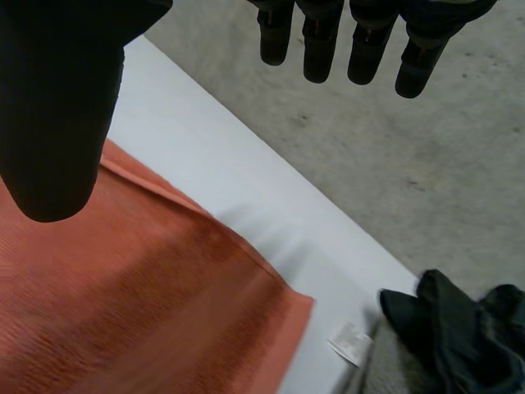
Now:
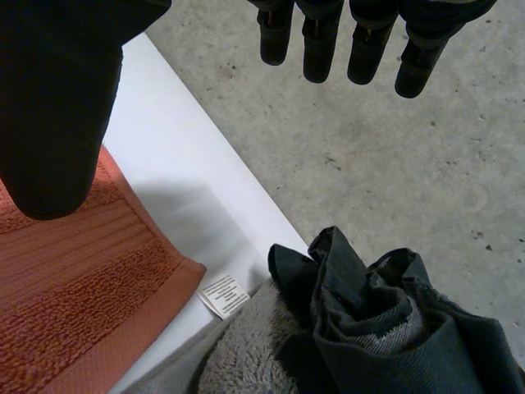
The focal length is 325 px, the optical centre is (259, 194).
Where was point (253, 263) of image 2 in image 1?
[363, 303]
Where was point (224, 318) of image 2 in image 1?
[358, 365]
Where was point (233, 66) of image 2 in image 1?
[303, 116]
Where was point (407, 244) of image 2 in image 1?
[510, 252]
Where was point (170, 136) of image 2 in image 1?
[269, 201]
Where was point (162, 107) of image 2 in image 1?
[255, 175]
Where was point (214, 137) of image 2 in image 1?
[299, 183]
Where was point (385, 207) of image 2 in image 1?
[479, 219]
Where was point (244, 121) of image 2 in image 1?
[322, 162]
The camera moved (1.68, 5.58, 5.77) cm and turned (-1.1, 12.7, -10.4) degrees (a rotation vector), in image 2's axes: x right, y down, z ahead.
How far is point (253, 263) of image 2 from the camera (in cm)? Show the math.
Match in image 1: (363, 303)
Lens distortion: small
Without the rotation = (363, 303) rotated by (1.1, -12.7, 10.4) degrees = (268, 302)
Disparity in y = 302 - 263 = 39 px
Pixels from centre = 302 - 194 = 108 px
Depth = (focal length × move down - pixels from centre × move ahead) / disparity = (325 × 5.58 - 108 × 5.77) / 39 = (1813.5 - 623.16) / 39 = 1190.34 / 39 = 30.5 cm
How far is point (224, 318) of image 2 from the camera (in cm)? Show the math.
Match in image 1: (358, 365)
Lens distortion: small
Without the rotation = (358, 365) rotated by (1.1, -12.7, 10.4) degrees = (253, 360)
Disparity in y = 360 - 318 = 42 px
Pixels from centre = 360 - 194 = 166 px
Depth = (focal length × move down - pixels from centre × move ahead) / disparity = (325 × 5.58 - 166 × 5.77) / 42 = (1813.5 - 957.82) / 42 = 855.68 / 42 = 20.4 cm
